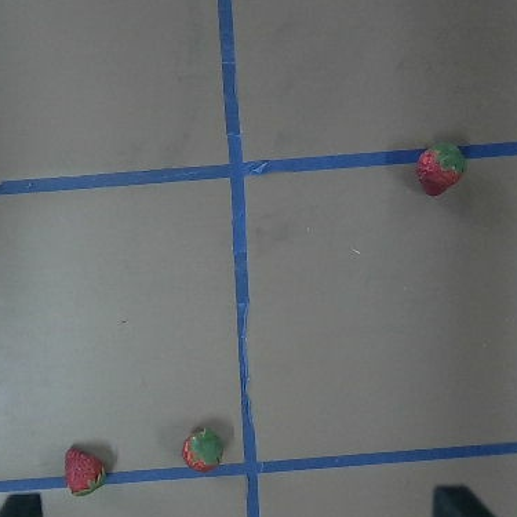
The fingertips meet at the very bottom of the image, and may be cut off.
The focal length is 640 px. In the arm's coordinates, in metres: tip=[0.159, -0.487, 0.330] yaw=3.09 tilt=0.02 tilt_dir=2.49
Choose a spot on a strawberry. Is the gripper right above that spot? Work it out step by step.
Strawberry: at (441, 161)
Spot straight below the gripper: (197, 298)
Offset right in the picture ≈ 0.170 m
Offset up in the picture ≈ 0.097 m
Picture right, in the arm's axes = (cos(yaw), sin(yaw)) = (cos(3.09), sin(3.09)) = (-0.999, 0.052)
Picture up, in the arm's axes = (-sin(yaw), cos(yaw)) = (-0.052, -0.999)
Move = offset right × picture right + offset up × picture up = 0.170 × (-0.999, 0.052) + 0.097 × (-0.052, -0.999) = (-0.175, -0.088) m
Goal = tip + move = (0.159, -0.487) + (-0.175, -0.088) = (-0.016, -0.575) m
Distance to move = √((-0.175)² + (-0.088)²) = 0.196 m
Lined up (within 0.02 m)? 0.196 ≥ 0.02, so no
